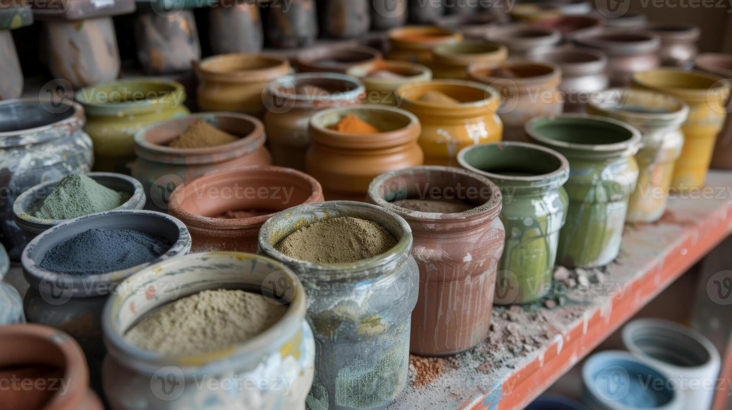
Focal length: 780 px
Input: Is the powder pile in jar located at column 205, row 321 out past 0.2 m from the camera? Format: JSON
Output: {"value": true}
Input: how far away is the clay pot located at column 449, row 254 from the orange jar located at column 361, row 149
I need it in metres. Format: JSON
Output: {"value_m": 0.121}
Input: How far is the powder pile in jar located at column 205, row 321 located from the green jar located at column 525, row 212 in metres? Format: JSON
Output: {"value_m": 0.262}
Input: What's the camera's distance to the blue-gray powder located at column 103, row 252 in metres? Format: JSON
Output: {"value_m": 0.442}
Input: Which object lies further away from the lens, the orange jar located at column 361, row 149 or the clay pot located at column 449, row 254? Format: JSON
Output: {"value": "orange jar"}
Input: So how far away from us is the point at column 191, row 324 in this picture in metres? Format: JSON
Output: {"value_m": 0.400}
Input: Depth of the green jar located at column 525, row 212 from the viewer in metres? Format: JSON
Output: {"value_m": 0.565}
